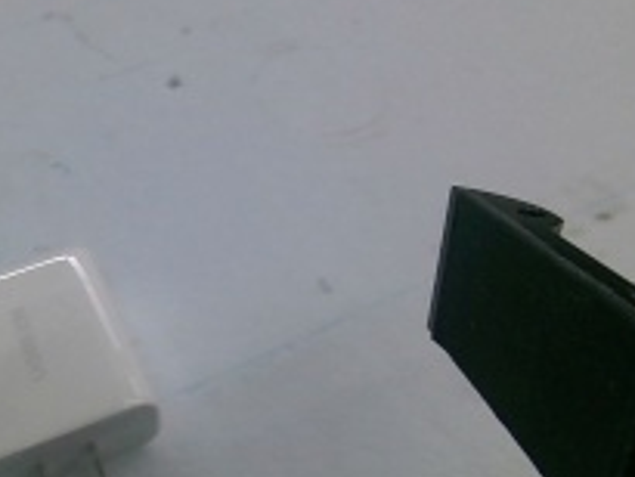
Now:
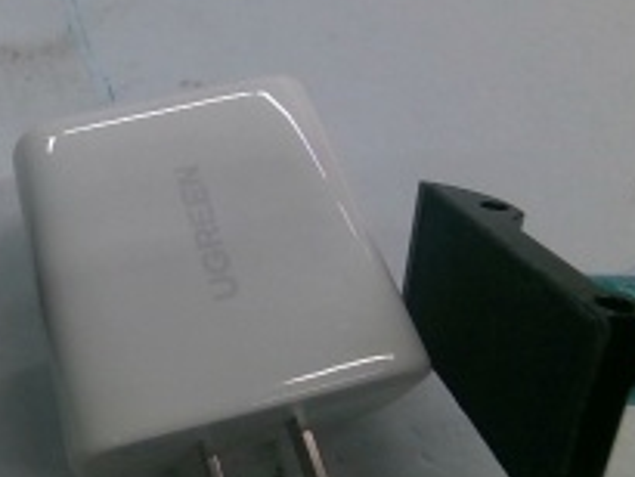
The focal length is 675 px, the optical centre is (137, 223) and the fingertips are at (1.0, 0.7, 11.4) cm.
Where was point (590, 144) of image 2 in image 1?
[292, 258]
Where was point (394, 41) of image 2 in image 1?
[175, 204]
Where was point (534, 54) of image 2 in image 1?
[262, 203]
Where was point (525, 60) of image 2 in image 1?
[256, 208]
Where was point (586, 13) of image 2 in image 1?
[295, 171]
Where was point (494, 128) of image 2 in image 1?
[235, 256]
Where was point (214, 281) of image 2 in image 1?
[33, 371]
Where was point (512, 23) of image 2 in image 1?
[249, 183]
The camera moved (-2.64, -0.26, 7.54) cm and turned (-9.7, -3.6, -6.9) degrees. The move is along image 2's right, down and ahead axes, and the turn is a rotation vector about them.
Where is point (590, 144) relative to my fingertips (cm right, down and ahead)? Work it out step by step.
In image 1: (292, 258)
Lens distortion: small
With the camera's turn undone = (292, 258) rotated by (9.7, 3.6, 6.9) degrees = (339, 165)
Disparity in x = 339 - 590 = -251 px
Pixels from centre = 339 - 137 = 202 px
Depth = (focal length * move right - pixels from centre * move ahead) / disparity = (675 * (-2.64) - 202 * 7.54) / (-251) = (-1782 - 1523.08) / (-251) = -3305.08 / (-251) = 13.2 cm
Right of the camera = (x - centre x) * depth / focal length = (590 - 137) * 13.2 / 675 = 8.9 cm
Down from the camera = (y - centre y) * depth / focal length = (144 - 223) * 13.2 / 675 = -1.5 cm
Offset = (right, down, depth) - fingertips = (8.9, -1.5, 13.2) - (1.0, 0.7, 11.4) = (7.9, -2.2, 1.8) cm
Between the fingers? no
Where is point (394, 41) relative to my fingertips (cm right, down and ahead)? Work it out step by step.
In image 1: (175, 204)
Lens distortion: small
With the camera's turn undone = (175, 204) rotated by (9.7, 3.6, 6.9) degrees = (228, 95)
Disparity in x = 228 - 394 = -166 px
Pixels from centre = 228 - 137 = 91 px
Depth = (focal length * move right - pixels from centre * move ahead) / disparity = (675 * (-2.64) - 91 * 7.54) / (-166) = (-1782 - 686.14) / (-166) = -2468.14 / (-166) = 14.9 cm
Right of the camera = (x - centre x) * depth / focal length = (394 - 137) * 14.9 / 675 = 5.7 cm
Down from the camera = (y - centre y) * depth / focal length = (41 - 223) * 14.9 / 675 = -4.0 cm
Offset = (right, down, depth) - fingertips = (5.7, -4.0, 14.9) - (1.0, 0.7, 11.4) = (4.7, -4.7, 3.5) cm
Between the fingers? no
